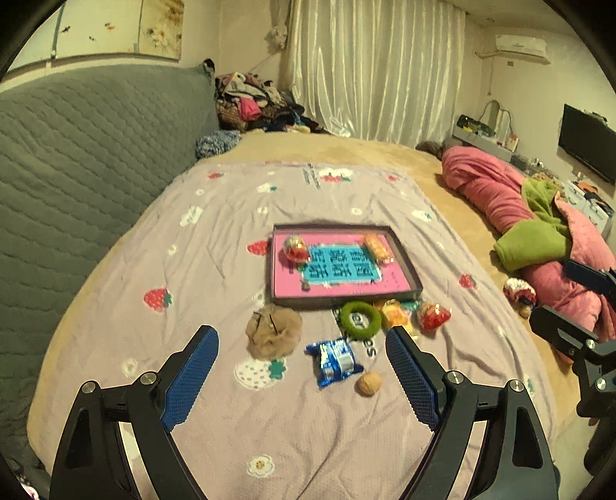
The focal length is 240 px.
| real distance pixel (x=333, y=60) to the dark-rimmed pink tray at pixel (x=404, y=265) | 2.47 metres |
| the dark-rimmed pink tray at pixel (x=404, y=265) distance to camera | 0.52 metres |
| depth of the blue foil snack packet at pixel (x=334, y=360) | 0.33 metres |
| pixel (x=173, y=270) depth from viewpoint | 0.46 metres |
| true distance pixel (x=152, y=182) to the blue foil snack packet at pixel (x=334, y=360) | 0.87 metres |
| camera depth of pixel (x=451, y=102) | 2.12 metres |
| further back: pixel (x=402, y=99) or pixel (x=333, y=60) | pixel (x=402, y=99) |
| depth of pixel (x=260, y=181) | 0.80 metres |
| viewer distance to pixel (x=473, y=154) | 0.78 metres |
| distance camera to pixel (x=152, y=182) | 0.74 metres |
